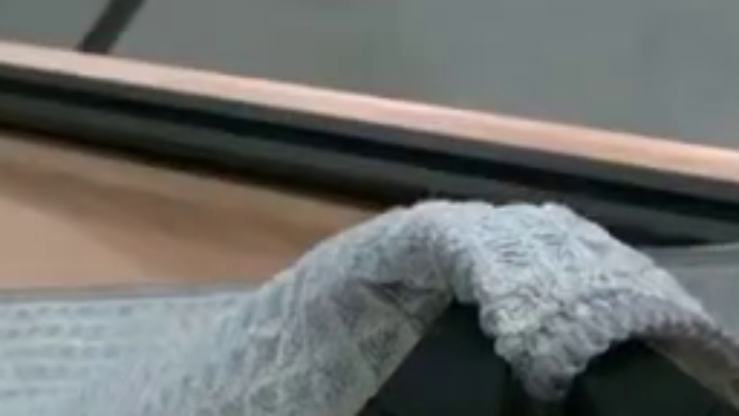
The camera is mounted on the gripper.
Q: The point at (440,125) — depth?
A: 28.5 centimetres
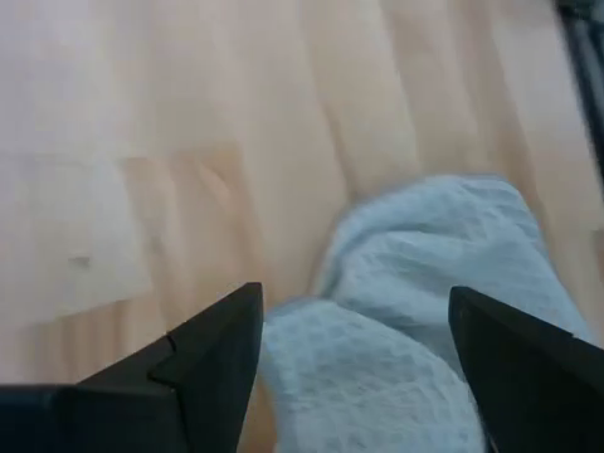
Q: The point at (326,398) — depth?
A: 13.9 centimetres
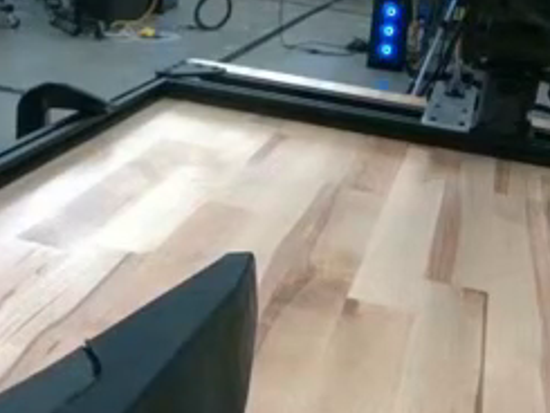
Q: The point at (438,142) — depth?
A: 69.9 centimetres
